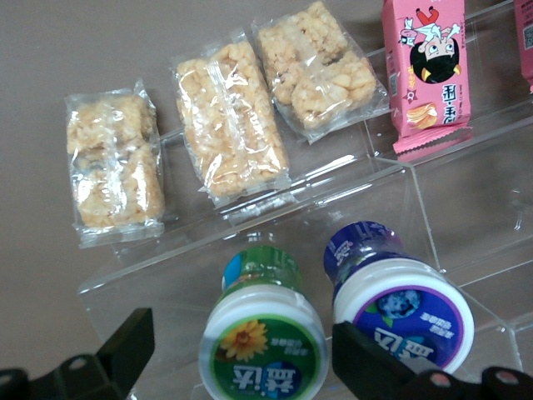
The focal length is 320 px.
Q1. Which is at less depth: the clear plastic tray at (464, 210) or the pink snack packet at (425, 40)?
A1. The pink snack packet

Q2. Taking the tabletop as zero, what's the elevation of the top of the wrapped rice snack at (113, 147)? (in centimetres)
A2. 5.3 centimeters

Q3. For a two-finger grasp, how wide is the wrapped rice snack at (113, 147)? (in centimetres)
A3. 6.6 centimeters

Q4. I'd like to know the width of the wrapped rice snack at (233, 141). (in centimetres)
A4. 7.0 centimeters

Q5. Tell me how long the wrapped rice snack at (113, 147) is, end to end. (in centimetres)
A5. 11.8 centimeters

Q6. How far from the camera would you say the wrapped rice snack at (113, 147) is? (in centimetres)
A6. 23.8 centimeters

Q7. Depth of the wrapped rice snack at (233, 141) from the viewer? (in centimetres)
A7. 23.3 centimeters

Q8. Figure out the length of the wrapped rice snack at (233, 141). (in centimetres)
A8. 11.1 centimeters

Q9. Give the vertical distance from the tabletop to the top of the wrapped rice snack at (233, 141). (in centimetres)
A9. 6.0 centimeters

